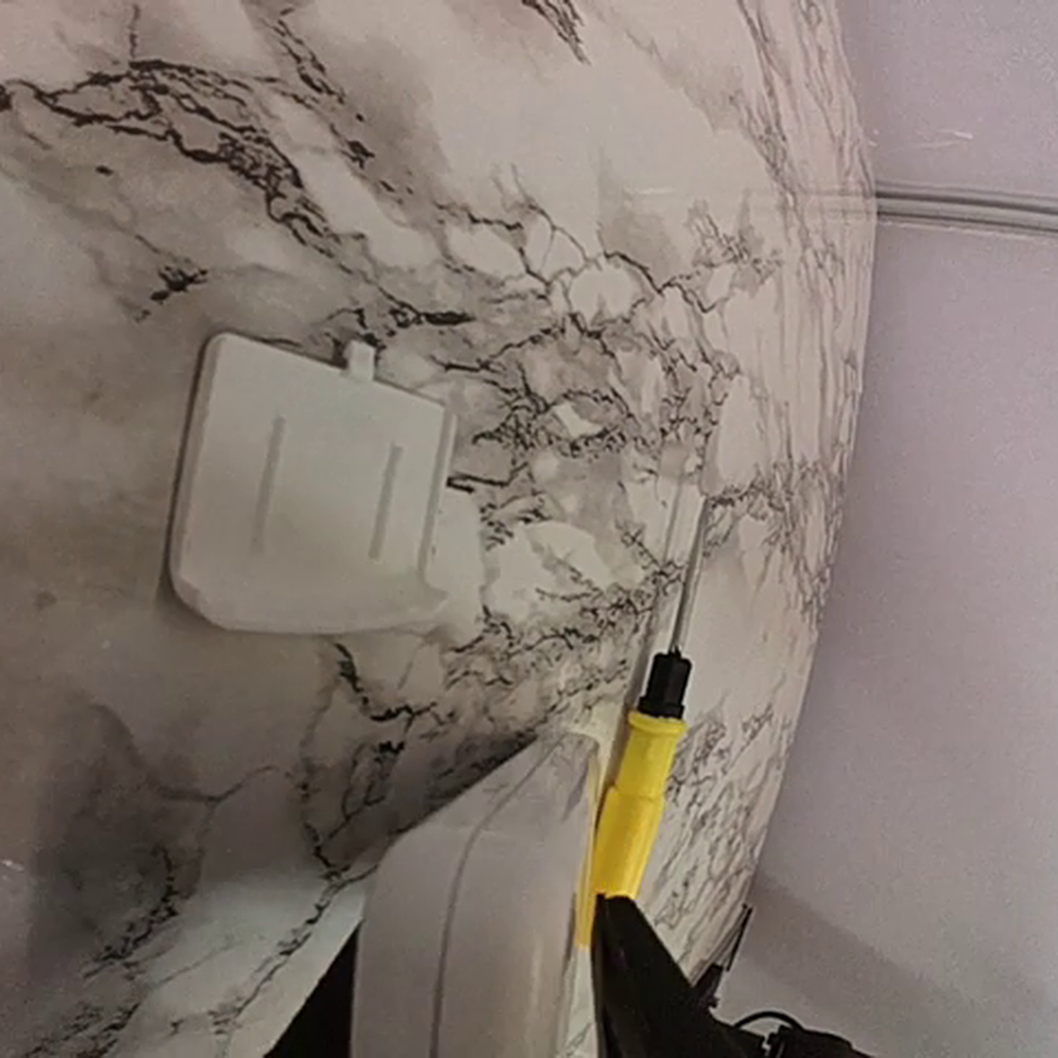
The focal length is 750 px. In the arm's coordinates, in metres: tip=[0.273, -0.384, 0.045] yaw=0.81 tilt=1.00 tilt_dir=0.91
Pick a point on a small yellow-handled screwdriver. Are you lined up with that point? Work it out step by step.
Small yellow-handled screwdriver: at (631, 810)
Where the gripper would land if lowered straight down: (309, 833)
Error right in the picture ≈ 0.109 m
Error up in the picture ≈ -0.066 m (as if seen from straight overhead; perspective puts the point's pixel above the landing spot)
Picture right, in the arm's axes = (cos(yaw), sin(yaw)) = (cos(0.81), sin(0.81)) = (0.689, 0.724)
Picture up, in the arm's axes = (-sin(yaw), cos(yaw)) = (-0.724, 0.689)
Move = error right × picture right + error up × picture up = 0.109 × (0.689, 0.724) + (-0.066) × (-0.724, 0.689) = (0.123, 0.033) m
Goal = tip + move = (0.273, -0.384) + (0.123, 0.033) = (0.396, -0.351) m
Length of the move = √(0.123² + 0.033²) = 0.127 m
Lined up (within 0.02 m)? 0.127 ≥ 0.02, so no
